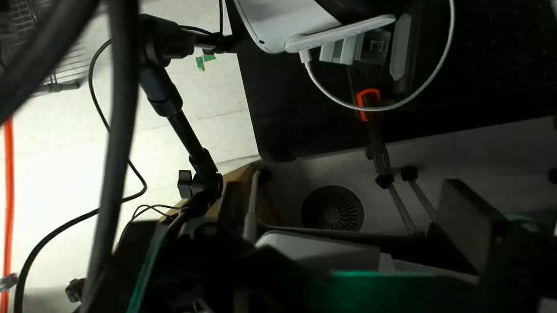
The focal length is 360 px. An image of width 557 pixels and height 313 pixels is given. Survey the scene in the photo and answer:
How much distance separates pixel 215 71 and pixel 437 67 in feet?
3.25

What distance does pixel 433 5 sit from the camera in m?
0.39

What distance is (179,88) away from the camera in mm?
1326

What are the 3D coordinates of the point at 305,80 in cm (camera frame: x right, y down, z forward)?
(3.5, -10.1, 47.9)

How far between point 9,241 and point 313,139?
174.2 centimetres

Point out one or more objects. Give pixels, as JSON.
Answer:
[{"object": "headset", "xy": [283, 9]}]

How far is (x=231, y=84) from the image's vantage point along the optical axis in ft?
4.24

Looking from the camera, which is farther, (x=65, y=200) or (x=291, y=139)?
(x=65, y=200)

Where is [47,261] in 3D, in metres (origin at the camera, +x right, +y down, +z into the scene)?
(-1.038, 0.474, 1.626)

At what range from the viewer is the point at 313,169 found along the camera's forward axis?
1314 mm

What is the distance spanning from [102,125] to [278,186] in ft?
2.43

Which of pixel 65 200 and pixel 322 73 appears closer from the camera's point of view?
pixel 322 73

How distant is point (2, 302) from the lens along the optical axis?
1709 millimetres

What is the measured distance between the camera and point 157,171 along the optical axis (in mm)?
1437

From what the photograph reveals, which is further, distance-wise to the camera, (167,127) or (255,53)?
(167,127)

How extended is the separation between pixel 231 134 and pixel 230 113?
0.257 ft

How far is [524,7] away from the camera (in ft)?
1.32

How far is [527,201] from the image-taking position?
121.4 cm
